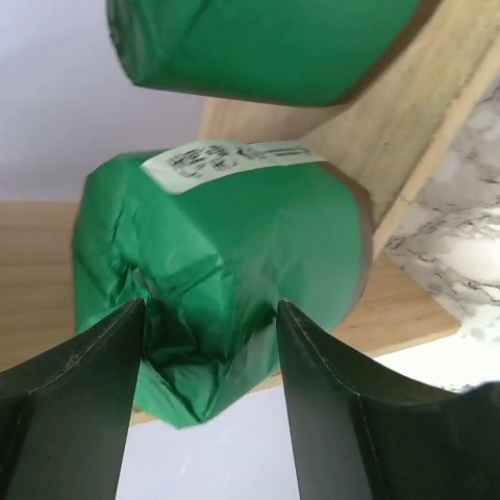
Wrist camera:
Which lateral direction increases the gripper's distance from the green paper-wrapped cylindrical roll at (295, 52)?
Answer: Left
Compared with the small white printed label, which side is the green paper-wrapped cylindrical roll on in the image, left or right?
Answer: Right
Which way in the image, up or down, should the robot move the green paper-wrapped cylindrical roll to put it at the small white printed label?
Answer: Down
